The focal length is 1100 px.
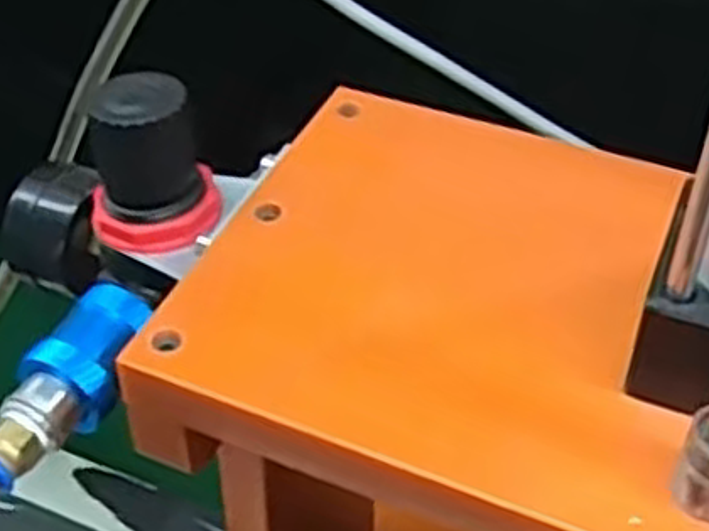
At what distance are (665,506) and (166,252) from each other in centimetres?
14.9

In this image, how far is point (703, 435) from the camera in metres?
0.21

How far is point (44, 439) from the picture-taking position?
28.3 cm

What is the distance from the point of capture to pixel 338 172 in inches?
11.75

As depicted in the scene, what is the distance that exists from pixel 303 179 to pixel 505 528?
0.11m

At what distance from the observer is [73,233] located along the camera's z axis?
0.33 metres

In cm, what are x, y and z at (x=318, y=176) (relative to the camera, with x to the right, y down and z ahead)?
(-1.0, -2.4, 29.7)

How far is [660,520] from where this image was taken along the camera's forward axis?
0.22 metres

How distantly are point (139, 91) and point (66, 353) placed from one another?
7.3 centimetres

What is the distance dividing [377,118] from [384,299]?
0.239ft

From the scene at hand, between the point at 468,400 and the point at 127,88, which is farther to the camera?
the point at 127,88

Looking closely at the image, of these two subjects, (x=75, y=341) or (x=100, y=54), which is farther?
(x=100, y=54)

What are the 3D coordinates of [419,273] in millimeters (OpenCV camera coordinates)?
(16, 2, 269)

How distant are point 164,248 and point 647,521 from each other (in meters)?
0.15

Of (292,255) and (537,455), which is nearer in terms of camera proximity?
(537,455)

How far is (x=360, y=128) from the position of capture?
31.3 centimetres

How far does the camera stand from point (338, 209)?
288 mm

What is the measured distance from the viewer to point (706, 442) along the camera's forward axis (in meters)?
0.21

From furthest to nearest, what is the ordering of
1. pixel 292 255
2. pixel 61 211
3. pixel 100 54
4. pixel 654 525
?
1. pixel 100 54
2. pixel 61 211
3. pixel 292 255
4. pixel 654 525

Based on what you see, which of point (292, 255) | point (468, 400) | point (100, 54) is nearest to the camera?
point (468, 400)

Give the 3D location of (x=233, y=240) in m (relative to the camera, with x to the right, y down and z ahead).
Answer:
(-0.031, -0.006, 0.280)

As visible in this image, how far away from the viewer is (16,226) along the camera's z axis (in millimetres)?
336

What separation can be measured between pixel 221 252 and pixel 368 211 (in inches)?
1.57
